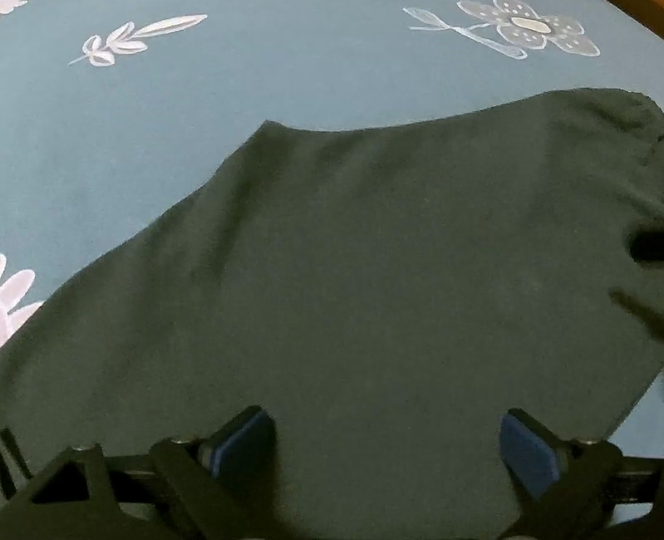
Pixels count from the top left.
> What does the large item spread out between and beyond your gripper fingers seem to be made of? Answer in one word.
Fabric
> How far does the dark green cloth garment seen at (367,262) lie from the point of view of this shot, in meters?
0.195
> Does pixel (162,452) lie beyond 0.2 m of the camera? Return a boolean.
False
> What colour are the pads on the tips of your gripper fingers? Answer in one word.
Blue
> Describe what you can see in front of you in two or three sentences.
A dark green piece of cloth, which looks like a garment, is spread out over a blue-grey sheet printed with pale flowers and leaves. My two gripper fingers, with blue pads at their tips, reach in from the bottom corners of the view.
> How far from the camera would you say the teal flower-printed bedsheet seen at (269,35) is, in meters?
0.335
